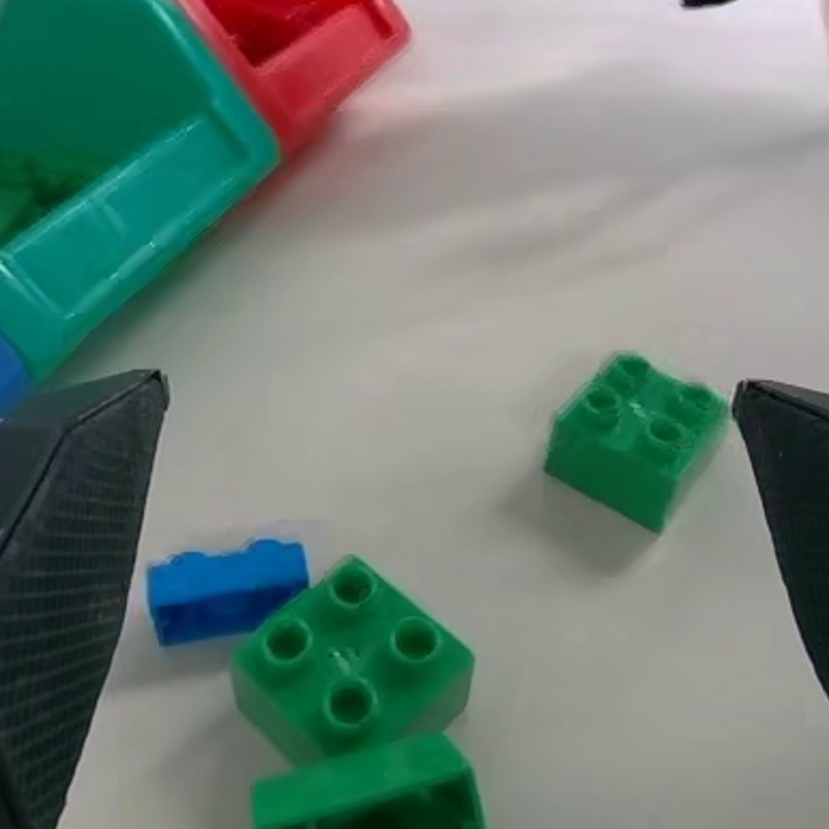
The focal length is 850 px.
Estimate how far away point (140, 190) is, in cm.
23.6
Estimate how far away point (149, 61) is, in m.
0.272
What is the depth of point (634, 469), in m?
0.194
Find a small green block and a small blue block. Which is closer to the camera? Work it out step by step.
Small green block: pixel (389, 804), depth ≈ 12.4 cm
Small blue block: pixel (205, 595), depth ≈ 16.7 cm
Compare the depths: 12.4 < 16.7
Closer: small green block
